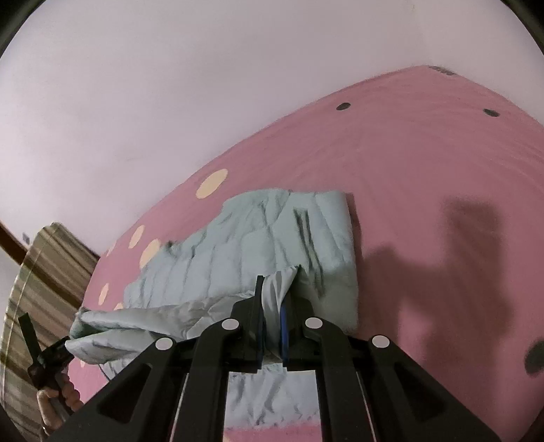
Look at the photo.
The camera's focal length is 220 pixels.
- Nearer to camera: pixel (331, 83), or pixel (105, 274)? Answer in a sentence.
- In the comparison between pixel (331, 83) and pixel (105, 274), the closer to the camera is pixel (331, 83).
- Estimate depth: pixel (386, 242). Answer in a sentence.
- From the look of it, pixel (386, 242) is 22.2 cm from the camera.
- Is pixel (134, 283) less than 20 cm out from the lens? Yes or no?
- no
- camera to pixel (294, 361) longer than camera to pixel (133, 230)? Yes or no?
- no
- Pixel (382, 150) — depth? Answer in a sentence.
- The distance from the camera to pixel (382, 150) is 30.7 cm.
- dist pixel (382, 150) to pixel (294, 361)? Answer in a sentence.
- The estimated distance from pixel (294, 361) to pixel (382, 150) is 33.9 cm.
